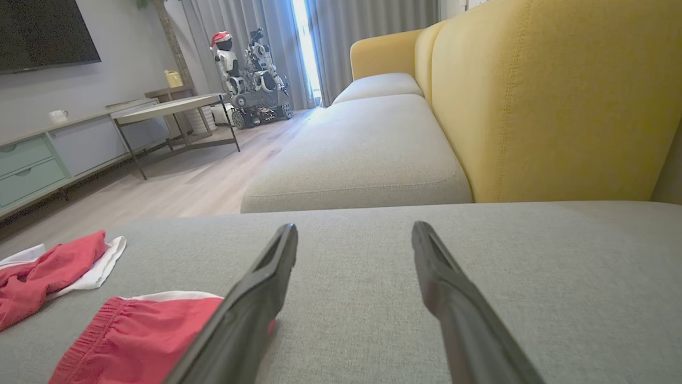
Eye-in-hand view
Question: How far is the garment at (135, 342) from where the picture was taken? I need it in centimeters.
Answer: 22.6

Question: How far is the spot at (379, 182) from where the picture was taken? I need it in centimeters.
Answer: 65.0

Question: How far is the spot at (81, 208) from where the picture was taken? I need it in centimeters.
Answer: 188.6

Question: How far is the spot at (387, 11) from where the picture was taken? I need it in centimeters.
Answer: 336.4

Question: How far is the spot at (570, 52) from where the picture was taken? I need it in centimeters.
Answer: 42.6

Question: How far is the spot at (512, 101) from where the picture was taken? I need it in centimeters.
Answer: 48.2

